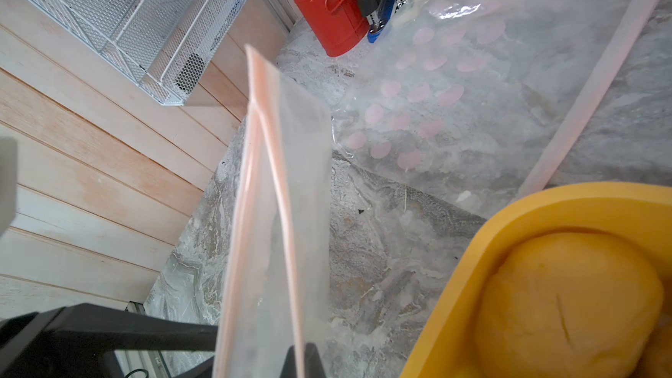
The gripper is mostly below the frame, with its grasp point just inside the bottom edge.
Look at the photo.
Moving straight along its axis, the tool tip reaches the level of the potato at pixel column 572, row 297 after three centimetres.
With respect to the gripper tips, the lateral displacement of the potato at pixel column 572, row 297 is twelve centimetres to the right.
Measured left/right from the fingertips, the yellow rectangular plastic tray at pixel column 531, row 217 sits twelve centimetres to the right.
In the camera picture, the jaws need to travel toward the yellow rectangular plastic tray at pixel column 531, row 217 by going up.
